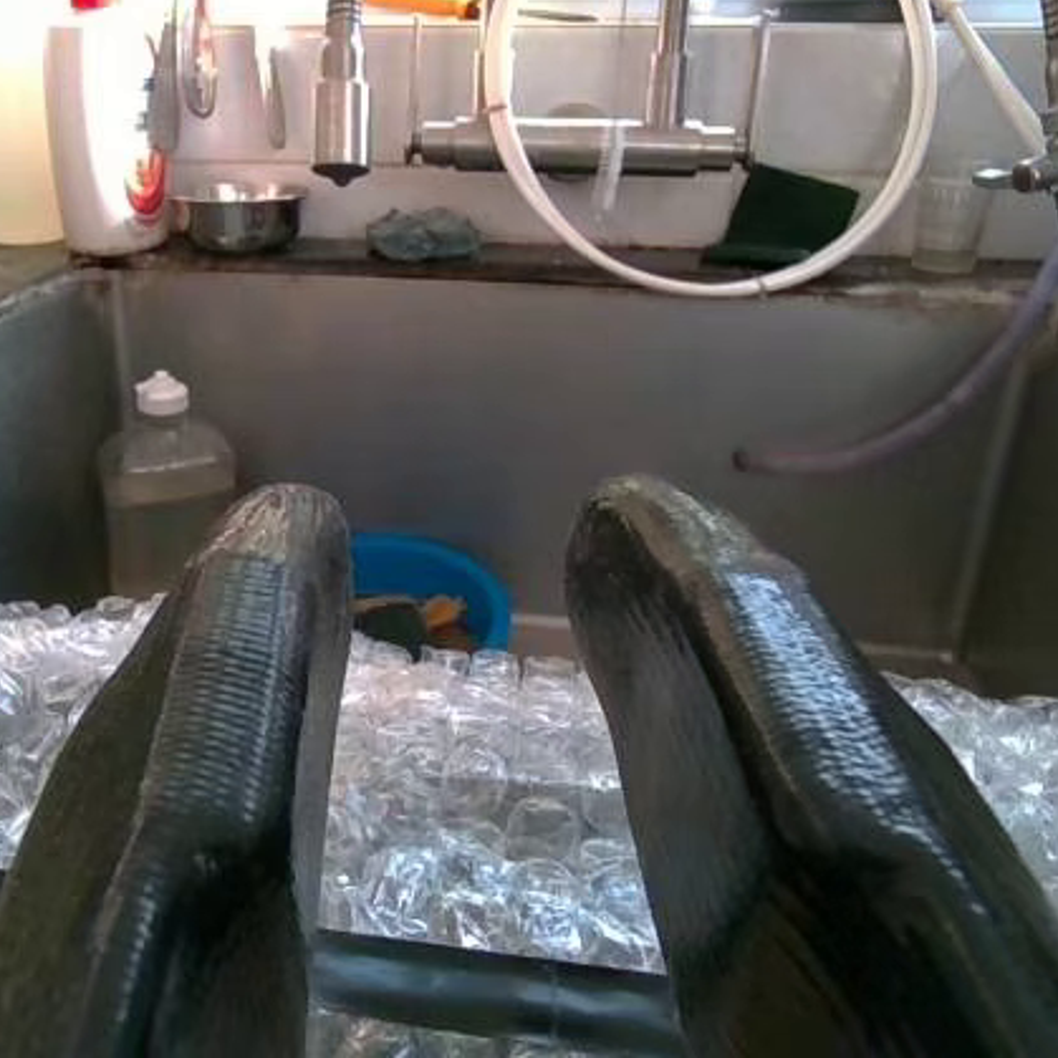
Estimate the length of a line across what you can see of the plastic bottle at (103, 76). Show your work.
Physical size ≈ 6.1 cm
Edge pixels: (43, 83), (149, 72)
Size in pixels = √((149 − 43)² + (83 − 72)²) = 107 px
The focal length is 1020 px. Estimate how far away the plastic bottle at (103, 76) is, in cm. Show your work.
Depth = focal length × physical size ÷ size in pixels = 1020 × 6.1 ÷ 107 = 58.1 cm
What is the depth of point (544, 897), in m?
0.130
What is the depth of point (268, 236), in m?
0.618
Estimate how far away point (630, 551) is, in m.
0.087
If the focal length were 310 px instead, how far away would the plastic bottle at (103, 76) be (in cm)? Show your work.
Depth = focal length × physical size ÷ size in pixels = 310 × 6.1 ÷ 107 = 17.7 cm
